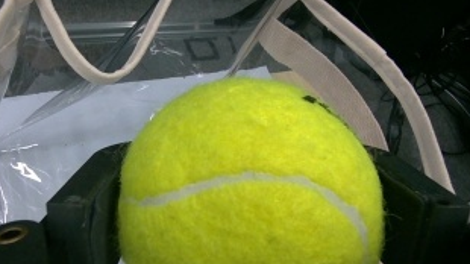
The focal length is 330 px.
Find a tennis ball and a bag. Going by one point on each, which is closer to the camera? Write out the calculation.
Tennis ball: at (250, 208), depth: about 6.0 cm
Bag: at (65, 96), depth: about 35.4 cm
Compare the depths: 6.0 < 35.4
Answer: tennis ball
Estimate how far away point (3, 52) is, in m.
0.162
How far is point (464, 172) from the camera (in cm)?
135.2
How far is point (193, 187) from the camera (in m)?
0.064
